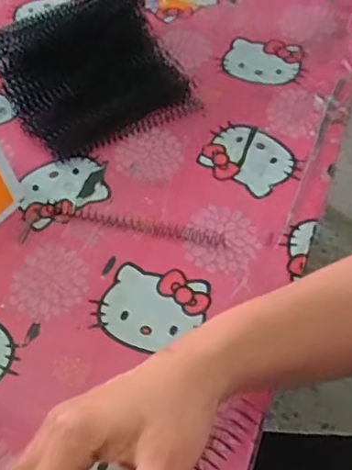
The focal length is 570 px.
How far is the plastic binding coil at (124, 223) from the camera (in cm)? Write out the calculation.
Edges: (22, 214), (224, 236)
Actual size ≈ 17.2 cm
Apparent size = √((224 - 22)² + (236 - 214)²) = 203 px
Depth = focal length · actual size / apparent size = 570 · 17.2 / 203 = 48.3 cm
